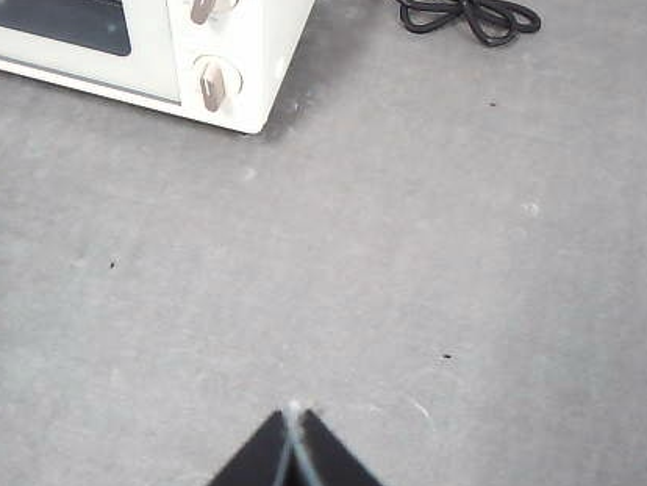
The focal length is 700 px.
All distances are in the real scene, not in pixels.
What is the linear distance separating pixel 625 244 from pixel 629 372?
10.8cm

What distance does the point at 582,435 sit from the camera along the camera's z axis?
18.37 inches

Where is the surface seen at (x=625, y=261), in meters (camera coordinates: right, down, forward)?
(0.228, 0.015, 0.544)

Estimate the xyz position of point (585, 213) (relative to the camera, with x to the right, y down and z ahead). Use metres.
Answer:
(0.204, -0.023, 0.565)

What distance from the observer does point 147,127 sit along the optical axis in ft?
1.88

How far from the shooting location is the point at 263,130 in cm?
58.4

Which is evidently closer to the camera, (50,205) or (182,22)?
(182,22)

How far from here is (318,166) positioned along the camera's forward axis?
1.866 feet

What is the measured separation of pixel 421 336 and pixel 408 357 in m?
0.02

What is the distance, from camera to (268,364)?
474 millimetres

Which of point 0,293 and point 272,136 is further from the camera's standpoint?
point 272,136

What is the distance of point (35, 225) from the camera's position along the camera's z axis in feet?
1.69

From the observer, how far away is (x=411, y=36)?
65.8 cm

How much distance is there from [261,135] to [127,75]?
0.11m

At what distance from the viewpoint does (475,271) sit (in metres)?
0.53

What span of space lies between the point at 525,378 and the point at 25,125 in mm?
427

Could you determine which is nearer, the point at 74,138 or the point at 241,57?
the point at 241,57

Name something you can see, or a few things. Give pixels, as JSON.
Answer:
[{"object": "cord", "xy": [463, 5]}]
